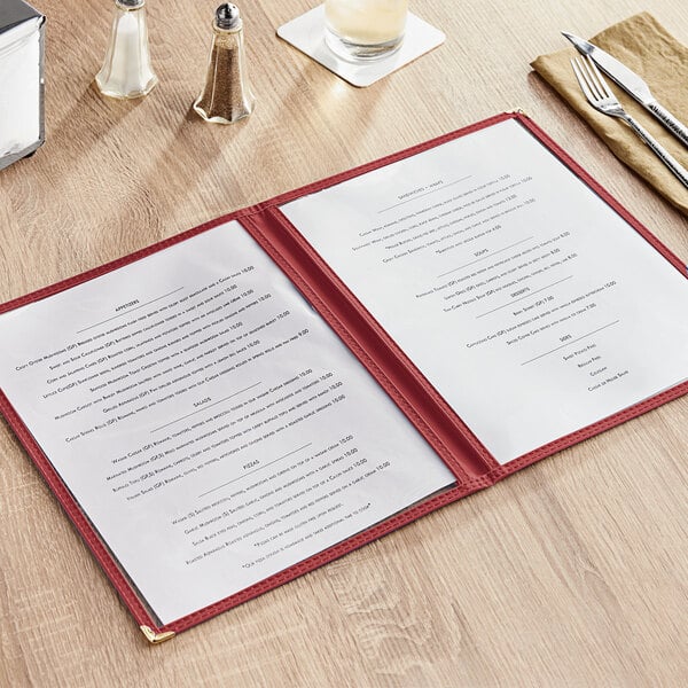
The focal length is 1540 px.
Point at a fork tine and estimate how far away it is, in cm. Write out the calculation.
Pixel: (581, 80)
Edge pixels: (572, 60), (591, 102)
Apparent span = sqrt((591 - 572)^2 + (102 - 60)^2) = 46 px
Actual span: about 3.9 cm
Depth = focal length * actual span / apparent span = 1540 * 3.9 / 46 = 130.6 cm
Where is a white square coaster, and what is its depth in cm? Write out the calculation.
Pixel: (361, 70)
Edge pixels: (278, 34), (440, 44)
Apparent span = sqrt((440 - 278)^2 + (44 - 34)^2) = 162 px
Actual span: about 13.9 cm
Depth = focal length * actual span / apparent span = 1540 * 13.9 / 162 = 132.1 cm
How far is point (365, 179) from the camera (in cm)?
121.4
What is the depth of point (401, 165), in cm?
122.6
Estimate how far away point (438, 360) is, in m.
1.113
